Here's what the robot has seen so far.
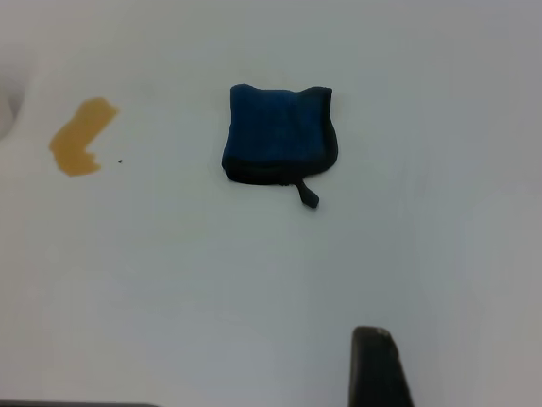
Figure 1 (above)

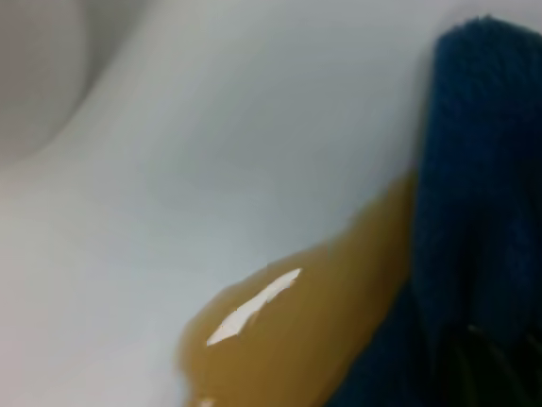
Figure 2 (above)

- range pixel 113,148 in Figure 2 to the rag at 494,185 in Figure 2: 9 centimetres
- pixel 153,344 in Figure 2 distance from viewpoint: 13 centimetres
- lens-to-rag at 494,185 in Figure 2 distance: 13 centimetres
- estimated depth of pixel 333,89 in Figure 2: 13 centimetres
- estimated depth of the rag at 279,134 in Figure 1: 59 centimetres
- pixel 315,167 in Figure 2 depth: 13 centimetres
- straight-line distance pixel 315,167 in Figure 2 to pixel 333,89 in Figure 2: 2 centimetres
